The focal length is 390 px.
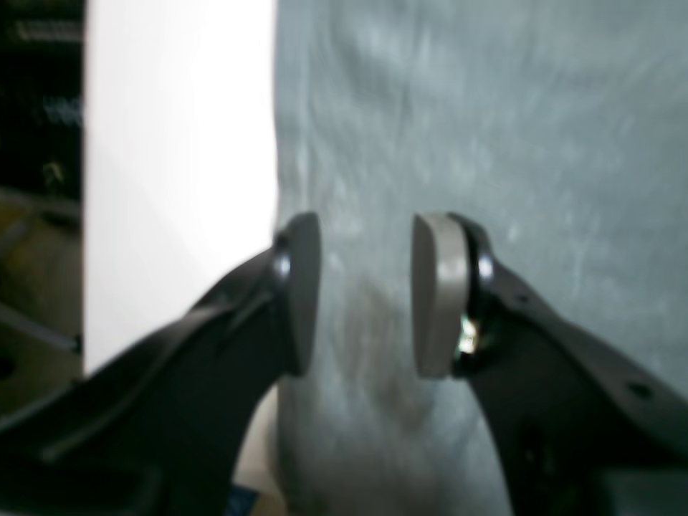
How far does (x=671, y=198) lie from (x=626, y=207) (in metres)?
0.017

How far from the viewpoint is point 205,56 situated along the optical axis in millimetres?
207

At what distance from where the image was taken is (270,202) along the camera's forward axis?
207mm

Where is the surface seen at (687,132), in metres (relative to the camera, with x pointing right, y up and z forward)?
(0.138, 0.051, 0.146)

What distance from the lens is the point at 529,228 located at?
17.0cm

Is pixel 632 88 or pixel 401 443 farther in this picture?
pixel 401 443

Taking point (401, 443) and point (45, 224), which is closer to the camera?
point (401, 443)

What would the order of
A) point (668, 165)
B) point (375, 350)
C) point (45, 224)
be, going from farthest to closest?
point (45, 224), point (375, 350), point (668, 165)

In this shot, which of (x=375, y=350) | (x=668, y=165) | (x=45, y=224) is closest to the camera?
(x=668, y=165)

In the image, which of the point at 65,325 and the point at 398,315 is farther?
the point at 65,325

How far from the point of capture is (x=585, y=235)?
0.534 feet

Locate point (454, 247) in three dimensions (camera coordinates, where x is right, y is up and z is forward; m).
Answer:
(0.026, 0.002, 0.091)

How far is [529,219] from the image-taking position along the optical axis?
169mm

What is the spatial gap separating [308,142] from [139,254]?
0.123 meters

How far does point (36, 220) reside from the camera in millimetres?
1266

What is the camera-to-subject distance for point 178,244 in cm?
22.8

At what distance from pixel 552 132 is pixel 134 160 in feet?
0.717

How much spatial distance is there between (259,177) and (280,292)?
0.420 ft

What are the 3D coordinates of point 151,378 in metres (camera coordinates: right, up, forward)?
(-0.030, -0.019, 0.063)

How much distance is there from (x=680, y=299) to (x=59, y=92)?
3.105ft

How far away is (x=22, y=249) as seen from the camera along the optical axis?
134.0 centimetres

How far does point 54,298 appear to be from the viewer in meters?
1.331

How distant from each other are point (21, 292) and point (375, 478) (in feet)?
5.227
